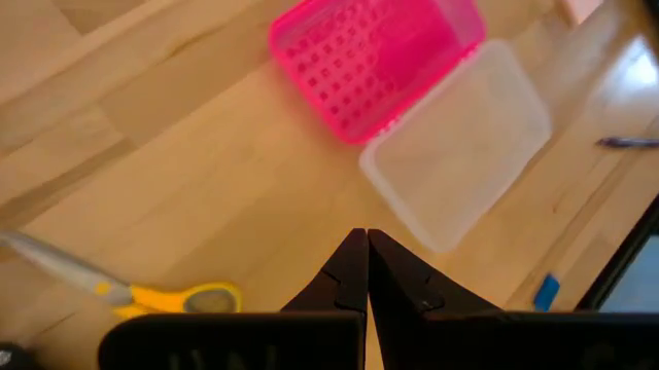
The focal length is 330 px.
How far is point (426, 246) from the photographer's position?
333 millimetres

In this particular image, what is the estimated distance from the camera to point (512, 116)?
40.7 centimetres

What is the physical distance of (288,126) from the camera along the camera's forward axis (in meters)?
0.318

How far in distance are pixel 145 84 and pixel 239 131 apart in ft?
0.275

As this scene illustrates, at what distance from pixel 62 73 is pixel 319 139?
21.5cm

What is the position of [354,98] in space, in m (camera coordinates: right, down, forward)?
(0.022, -0.092, 0.337)

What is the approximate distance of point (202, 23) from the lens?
0.293 meters

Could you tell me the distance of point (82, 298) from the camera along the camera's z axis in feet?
0.851

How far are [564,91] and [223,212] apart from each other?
465 millimetres

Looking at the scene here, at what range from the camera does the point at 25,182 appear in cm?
24.9

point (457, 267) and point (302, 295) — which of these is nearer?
point (302, 295)

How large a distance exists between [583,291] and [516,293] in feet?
0.407

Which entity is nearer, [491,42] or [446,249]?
[446,249]

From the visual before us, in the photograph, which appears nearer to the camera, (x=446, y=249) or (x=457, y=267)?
(x=446, y=249)

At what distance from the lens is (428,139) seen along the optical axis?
367mm

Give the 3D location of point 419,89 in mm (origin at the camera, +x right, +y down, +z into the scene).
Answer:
(94, -107, 360)

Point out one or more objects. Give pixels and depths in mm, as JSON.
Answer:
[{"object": "scissors", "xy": [170, 299], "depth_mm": 277}]

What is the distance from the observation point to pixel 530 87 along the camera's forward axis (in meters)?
0.426
